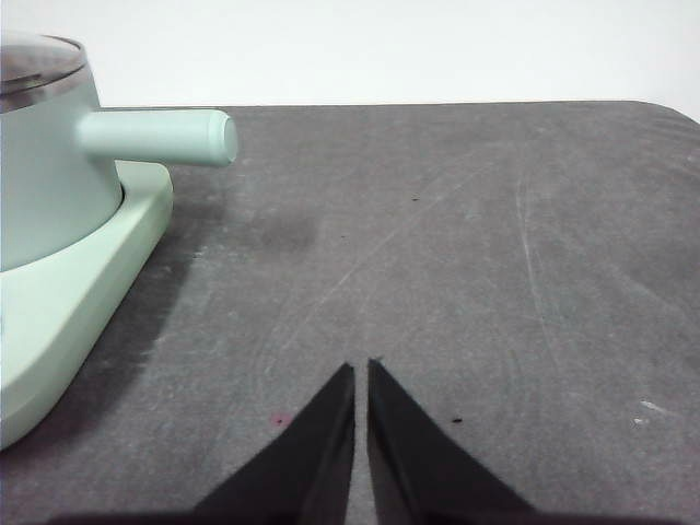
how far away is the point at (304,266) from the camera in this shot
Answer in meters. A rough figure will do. 0.36 m
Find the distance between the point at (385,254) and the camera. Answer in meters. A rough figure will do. 0.37 m
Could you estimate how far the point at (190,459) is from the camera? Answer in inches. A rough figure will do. 9 in
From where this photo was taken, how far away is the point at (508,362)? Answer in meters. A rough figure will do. 0.28 m
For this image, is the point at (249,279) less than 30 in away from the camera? yes
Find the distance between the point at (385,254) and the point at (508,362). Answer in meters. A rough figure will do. 0.13 m
